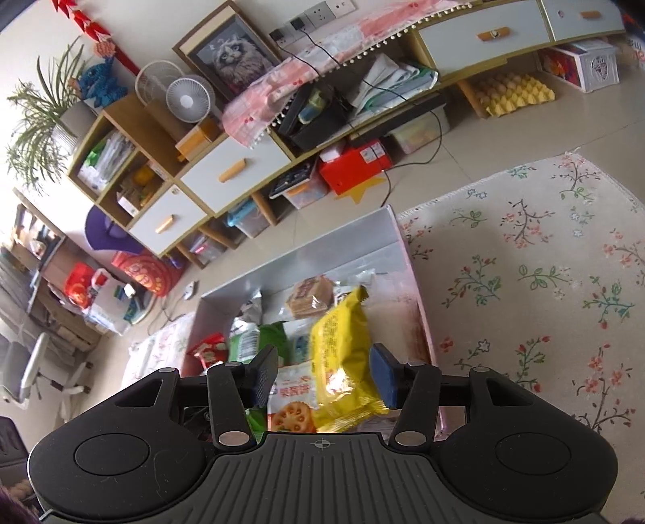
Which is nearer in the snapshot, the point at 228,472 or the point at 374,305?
the point at 228,472

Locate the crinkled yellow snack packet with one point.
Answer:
(343,355)

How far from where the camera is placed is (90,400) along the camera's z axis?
1.42 m

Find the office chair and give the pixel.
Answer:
(36,375)

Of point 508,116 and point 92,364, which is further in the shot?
point 92,364

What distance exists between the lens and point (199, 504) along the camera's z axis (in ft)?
0.12

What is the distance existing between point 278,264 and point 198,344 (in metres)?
0.12

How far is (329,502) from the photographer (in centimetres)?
4.0

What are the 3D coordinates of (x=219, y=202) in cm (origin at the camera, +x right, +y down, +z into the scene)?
(-37.5, -27.2, 101.9)

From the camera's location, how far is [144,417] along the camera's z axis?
0.186 ft

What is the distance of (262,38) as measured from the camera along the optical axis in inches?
31.02

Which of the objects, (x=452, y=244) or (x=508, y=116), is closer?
(x=452, y=244)

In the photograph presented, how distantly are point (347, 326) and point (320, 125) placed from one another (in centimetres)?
79.1

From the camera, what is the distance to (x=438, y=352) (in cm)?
20.1

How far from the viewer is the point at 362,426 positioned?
16.8cm

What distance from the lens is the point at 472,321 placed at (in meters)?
0.20

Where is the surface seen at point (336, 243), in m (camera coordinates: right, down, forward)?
(0.012, -0.033, 0.287)

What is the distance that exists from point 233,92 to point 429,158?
744 millimetres

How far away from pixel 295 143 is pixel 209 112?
0.34 m

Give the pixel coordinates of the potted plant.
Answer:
(40, 117)
